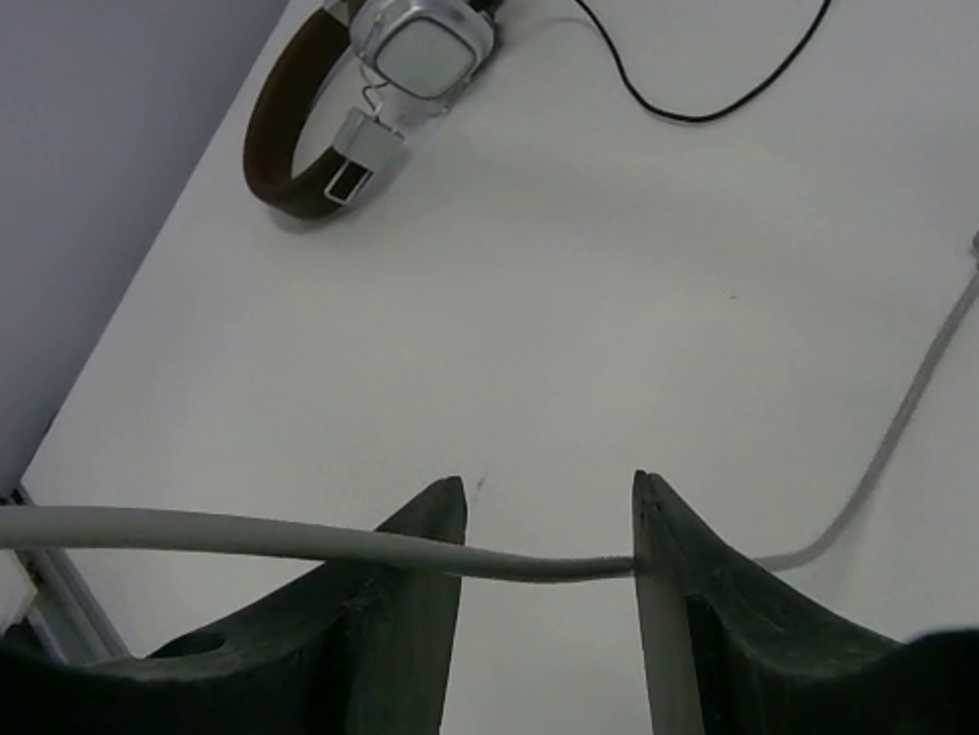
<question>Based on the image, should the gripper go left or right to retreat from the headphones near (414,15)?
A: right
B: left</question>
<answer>A: right</answer>
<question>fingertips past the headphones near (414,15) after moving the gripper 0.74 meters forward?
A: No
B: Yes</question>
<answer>B: Yes</answer>
